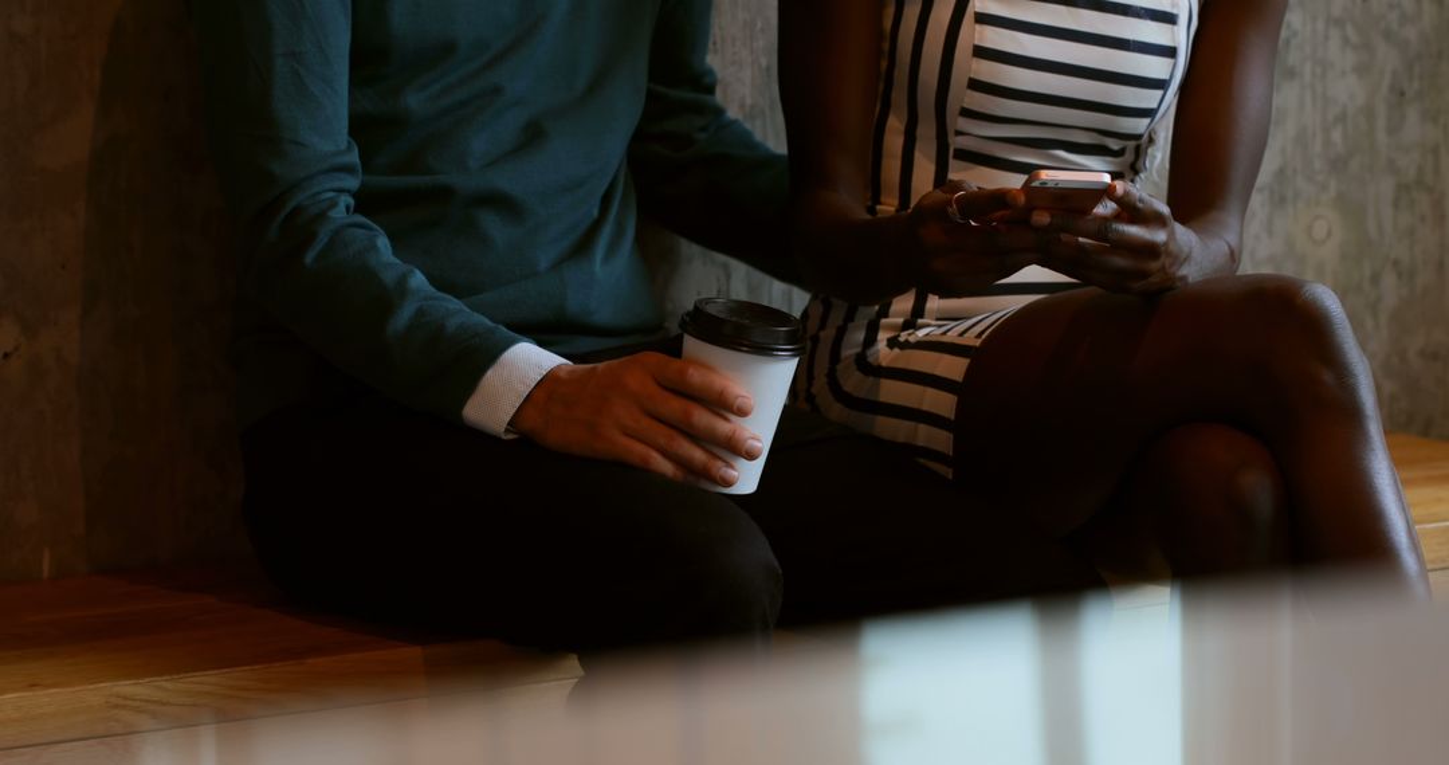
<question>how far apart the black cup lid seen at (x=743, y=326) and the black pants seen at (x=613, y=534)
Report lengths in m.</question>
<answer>0.2</answer>
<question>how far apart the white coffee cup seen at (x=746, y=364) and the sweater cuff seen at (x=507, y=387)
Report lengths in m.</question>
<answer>0.2</answer>
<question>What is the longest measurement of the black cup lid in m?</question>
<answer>0.1</answer>
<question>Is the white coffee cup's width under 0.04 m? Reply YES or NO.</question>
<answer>NO.</answer>
